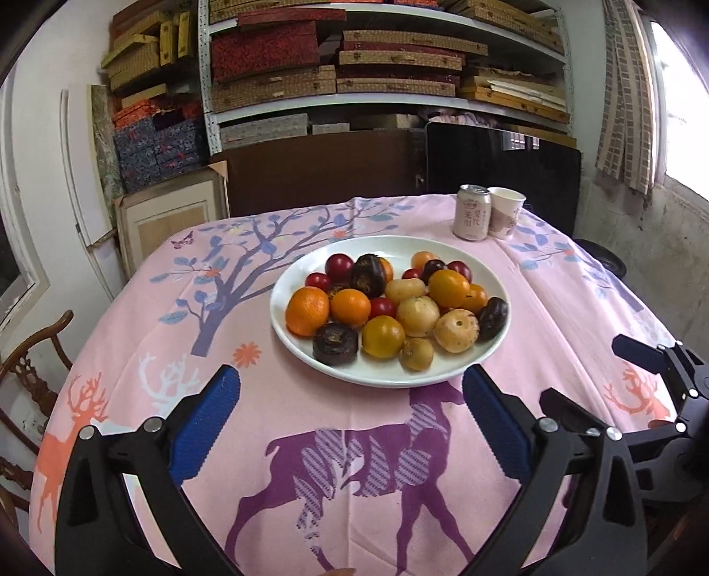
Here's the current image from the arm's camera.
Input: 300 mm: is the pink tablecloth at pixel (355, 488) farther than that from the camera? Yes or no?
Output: no
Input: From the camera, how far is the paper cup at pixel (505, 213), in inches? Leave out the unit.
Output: 16.2
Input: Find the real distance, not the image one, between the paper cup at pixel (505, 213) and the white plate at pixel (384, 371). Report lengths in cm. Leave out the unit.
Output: 36.9
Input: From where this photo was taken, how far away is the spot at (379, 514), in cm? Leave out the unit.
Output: 13.7
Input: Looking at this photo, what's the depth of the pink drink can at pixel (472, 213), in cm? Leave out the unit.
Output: 41.5
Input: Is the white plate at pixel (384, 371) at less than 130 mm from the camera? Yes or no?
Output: no
